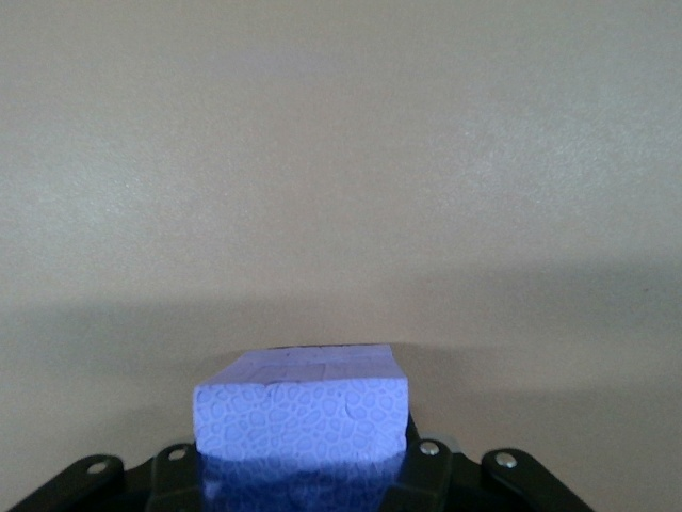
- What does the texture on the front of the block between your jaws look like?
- It has a bumpy, pebble-like pattern of small rounded cells.
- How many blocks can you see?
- There is one block.
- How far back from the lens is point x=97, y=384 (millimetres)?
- Approximately 183 mm.
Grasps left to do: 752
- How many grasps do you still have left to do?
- 752 grasps
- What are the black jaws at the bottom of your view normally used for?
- Gripping and holding objects
